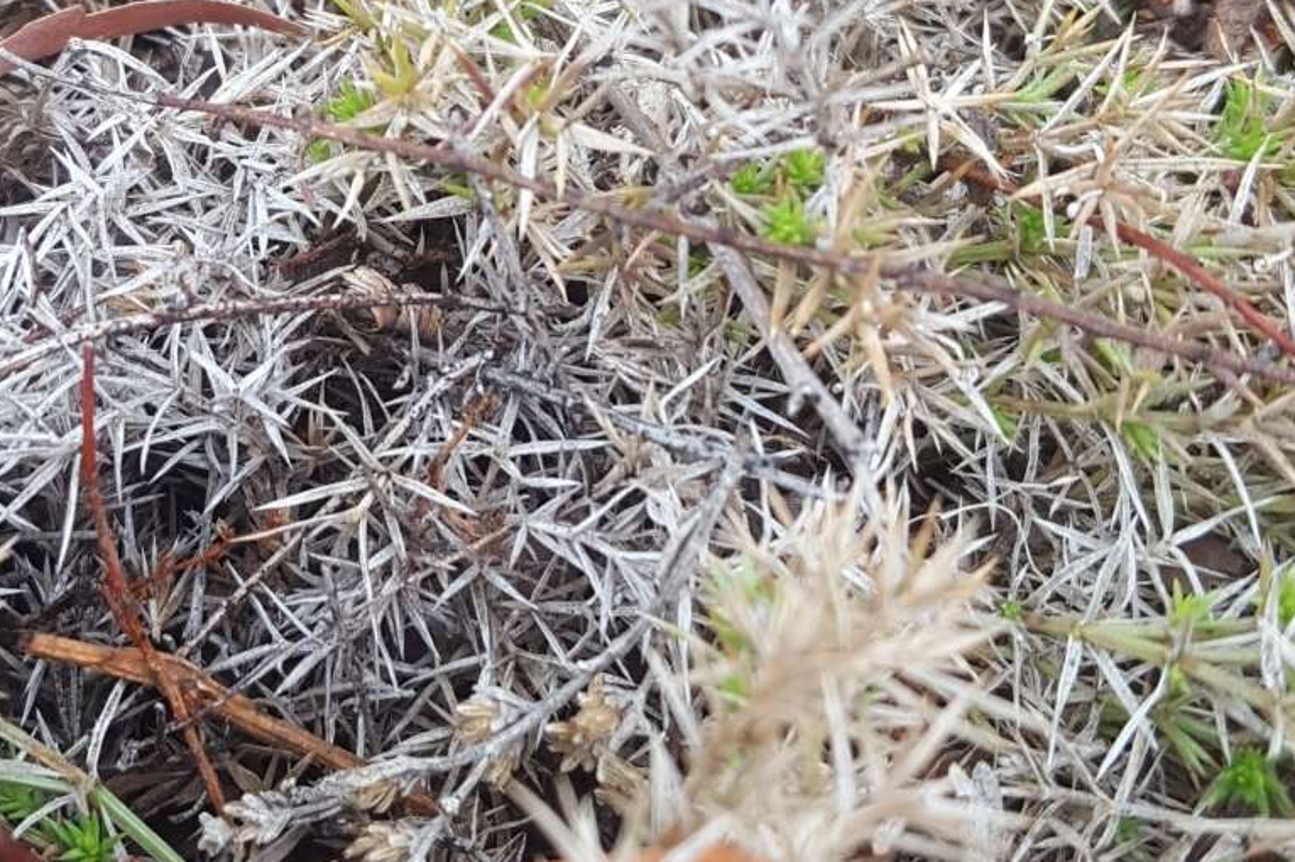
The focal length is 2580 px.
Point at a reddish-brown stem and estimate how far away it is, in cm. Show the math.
Location: (132, 611)
Edge pixels: (83, 343), (218, 815)
Size in the image = sqrt((218 - 83)**2 + (815 - 343)**2) = 491 px
Real size ~ 4.9 cm
Distance from the camera = focal length * real size / size in the image = 2580 * 4.9 / 491 = 25.7 cm
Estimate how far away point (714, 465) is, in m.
0.26
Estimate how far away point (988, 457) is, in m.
0.26
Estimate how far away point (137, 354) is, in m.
0.27
